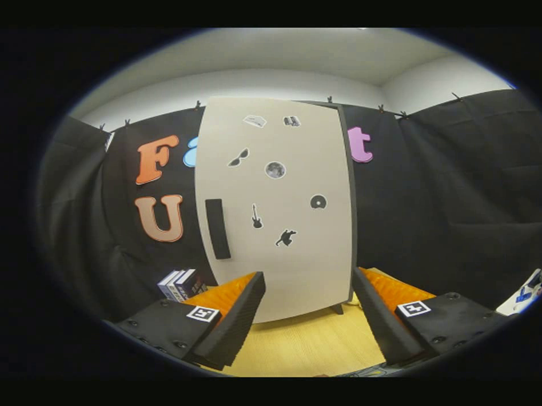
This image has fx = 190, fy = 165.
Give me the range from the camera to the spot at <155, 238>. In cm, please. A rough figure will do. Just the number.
84

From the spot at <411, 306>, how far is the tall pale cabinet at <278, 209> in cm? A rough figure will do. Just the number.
27

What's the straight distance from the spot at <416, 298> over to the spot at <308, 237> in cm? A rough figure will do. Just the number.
26

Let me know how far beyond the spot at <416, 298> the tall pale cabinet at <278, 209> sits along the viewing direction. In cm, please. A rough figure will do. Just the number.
25

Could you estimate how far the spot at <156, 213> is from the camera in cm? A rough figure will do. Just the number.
84

